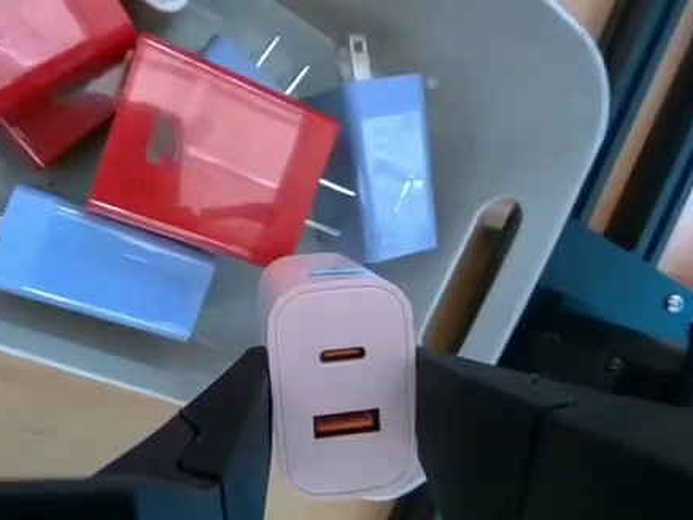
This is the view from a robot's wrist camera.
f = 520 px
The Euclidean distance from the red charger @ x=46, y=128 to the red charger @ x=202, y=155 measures 4 cm.
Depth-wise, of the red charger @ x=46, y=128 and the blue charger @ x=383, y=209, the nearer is the red charger.
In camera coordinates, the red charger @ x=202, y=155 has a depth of 13 cm.
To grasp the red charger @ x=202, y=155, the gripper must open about 5 cm.
